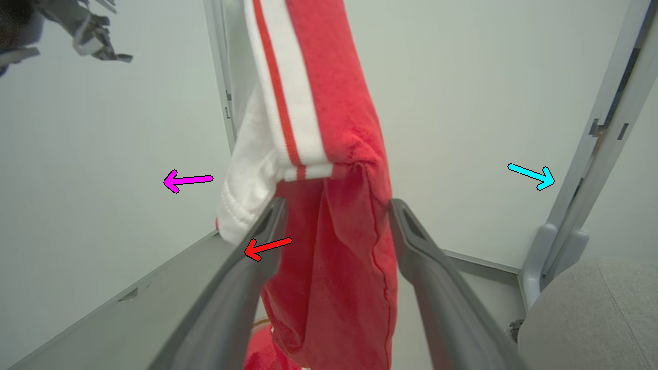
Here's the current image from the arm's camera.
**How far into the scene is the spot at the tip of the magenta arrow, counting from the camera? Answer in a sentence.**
In camera coordinates, the spot at the tip of the magenta arrow has a depth of 64.9 cm.

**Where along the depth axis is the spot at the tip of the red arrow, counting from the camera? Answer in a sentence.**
The image puts the spot at the tip of the red arrow at a depth of 8.2 cm.

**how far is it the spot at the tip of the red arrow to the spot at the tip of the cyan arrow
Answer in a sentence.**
The spot at the tip of the red arrow and the spot at the tip of the cyan arrow are 71.4 cm apart.

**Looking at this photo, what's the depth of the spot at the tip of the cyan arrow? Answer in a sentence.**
The camera is separated from the spot at the tip of the cyan arrow by 55.9 cm.

